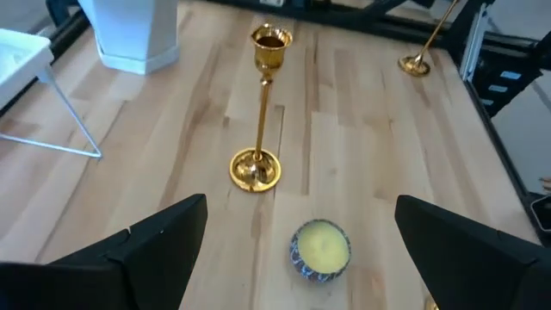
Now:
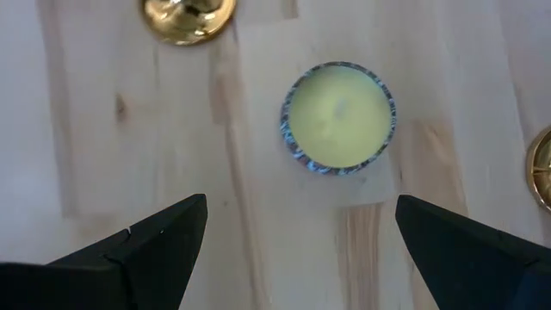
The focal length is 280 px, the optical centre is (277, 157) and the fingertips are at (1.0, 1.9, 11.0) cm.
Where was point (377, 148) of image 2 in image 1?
[340, 267]
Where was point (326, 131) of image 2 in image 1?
[315, 254]
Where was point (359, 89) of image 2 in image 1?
[334, 237]
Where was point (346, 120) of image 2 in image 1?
[325, 251]
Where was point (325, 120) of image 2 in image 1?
[315, 249]
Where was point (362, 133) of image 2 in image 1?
[333, 259]
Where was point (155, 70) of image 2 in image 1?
[227, 199]
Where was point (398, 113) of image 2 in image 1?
[352, 252]
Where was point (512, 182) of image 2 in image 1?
out of view
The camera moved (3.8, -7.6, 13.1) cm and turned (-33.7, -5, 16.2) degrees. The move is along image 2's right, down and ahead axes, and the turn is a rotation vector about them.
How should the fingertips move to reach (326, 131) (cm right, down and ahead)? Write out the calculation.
Same point in image 1: (315, 254)
Lens distortion: small
Without the rotation = (315, 254) rotated by (33.7, 5, -16.2) degrees = (342, 68)
Shift in y = 68 - 131 = -63 px
Pixels from centre = 68 - 157 = -89 px
Depth = (focal length × move down - pixels from centre × move ahead) / shift = (280 × (-7.6) - (-89) × 13.1) / (-63) = (-2128 - (-1165.9)) / (-63) = -962.1 / (-63) = 15.3 cm
Right of the camera = (x - centre x) × depth / focal length = (326 - 277) × 15.3 / 280 = 2.7 cm
Down from the camera = (y - centre y) × depth / focal length = (131 - 157) × 15.3 / 280 = -1.4 cm
From the fingertips = (right, down, depth) - fingertips = (2.7, -1.4, 15.3) - (1.0, 1.9, 11.0) = (1.7, -3.3, 4.3) cm
Is that point where the fingertips would close? no
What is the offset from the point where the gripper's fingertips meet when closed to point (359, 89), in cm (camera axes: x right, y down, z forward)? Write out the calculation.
Same point in image 1: (334, 237)
Lens distortion: small
Without the rotation = (334, 237) rotated by (33.7, 5, -16.2) degrees = (359, 45)
Shift in y = 45 - 89 = -44 px
Pixels from centre = 45 - 157 = -112 px
Depth = (focal length × move down - pixels from centre × move ahead) / shift = (280 × (-7.6) - (-112) × 13.1) / (-44) = (-2128 - (-1467.2)) / (-44) = -660.8 / (-44) = 15.0 cm
Right of the camera = (x - centre x) × depth / focal length = (359 - 277) × 15.0 / 280 = 4.4 cm
Down from the camera = (y - centre y) × depth / focal length = (89 - 157) × 15.0 / 280 = -3.6 cm
From the fingertips = (right, down, depth) - fingertips = (4.4, -3.6, 15.0) - (1.0, 1.9, 11.0) = (3.4, -5.5, 4.0) cm
Is that point where the fingertips would close? no
